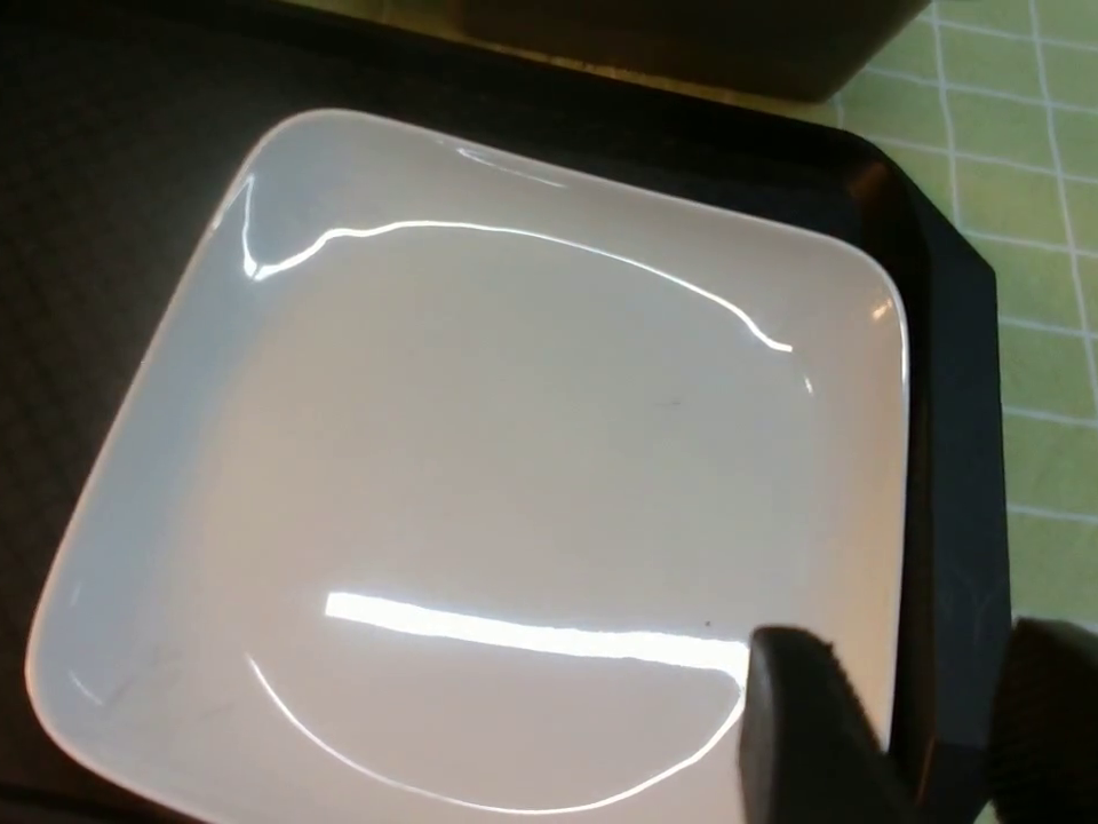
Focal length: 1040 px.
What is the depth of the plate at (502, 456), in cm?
31.6
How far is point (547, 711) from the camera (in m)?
0.305
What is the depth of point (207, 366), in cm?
33.8
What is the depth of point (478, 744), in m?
0.298
